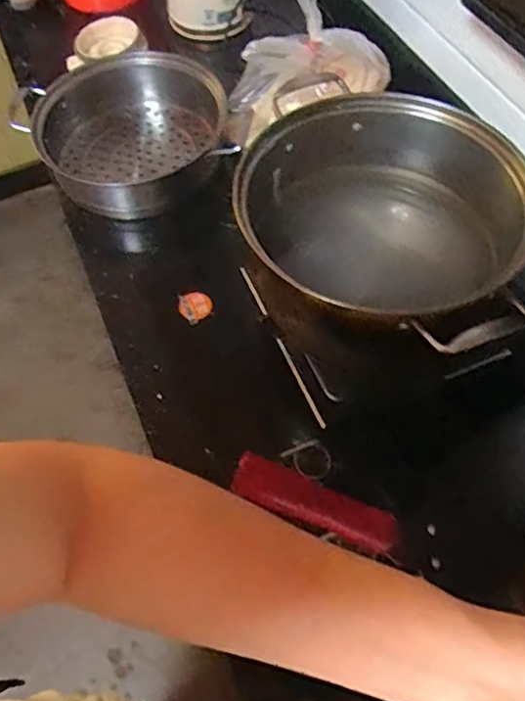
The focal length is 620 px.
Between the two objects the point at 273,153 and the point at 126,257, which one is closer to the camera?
the point at 273,153

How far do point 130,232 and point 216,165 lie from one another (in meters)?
0.161

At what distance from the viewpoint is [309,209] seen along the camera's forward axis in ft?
2.358

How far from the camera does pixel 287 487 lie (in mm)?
486

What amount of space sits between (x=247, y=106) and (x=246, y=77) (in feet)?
0.198

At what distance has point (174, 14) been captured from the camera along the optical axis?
1.022 m

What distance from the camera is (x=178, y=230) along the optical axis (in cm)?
91.8

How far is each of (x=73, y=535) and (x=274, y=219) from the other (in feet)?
1.570

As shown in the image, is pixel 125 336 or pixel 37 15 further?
pixel 37 15

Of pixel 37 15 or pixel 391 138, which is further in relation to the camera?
pixel 37 15

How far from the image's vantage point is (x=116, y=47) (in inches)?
39.48

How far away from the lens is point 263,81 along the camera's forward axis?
0.858m

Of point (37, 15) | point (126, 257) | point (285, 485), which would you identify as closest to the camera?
point (285, 485)

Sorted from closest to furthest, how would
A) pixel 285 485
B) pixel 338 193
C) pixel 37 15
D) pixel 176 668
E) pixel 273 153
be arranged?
pixel 285 485
pixel 273 153
pixel 338 193
pixel 37 15
pixel 176 668

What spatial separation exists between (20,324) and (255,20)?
1.026 m

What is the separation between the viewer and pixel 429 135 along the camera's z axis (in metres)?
0.670

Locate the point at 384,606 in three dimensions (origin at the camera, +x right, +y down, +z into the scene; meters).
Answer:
(0.060, 0.126, 0.322)

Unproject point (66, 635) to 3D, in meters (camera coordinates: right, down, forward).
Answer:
(-0.406, 0.587, 1.300)

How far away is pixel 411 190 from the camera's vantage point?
0.701 m

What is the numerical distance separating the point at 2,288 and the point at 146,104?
975 mm

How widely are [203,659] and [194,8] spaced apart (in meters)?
1.204

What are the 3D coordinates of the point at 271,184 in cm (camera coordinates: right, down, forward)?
(0.9, -18.1, 67.1)

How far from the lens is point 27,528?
31.2 centimetres
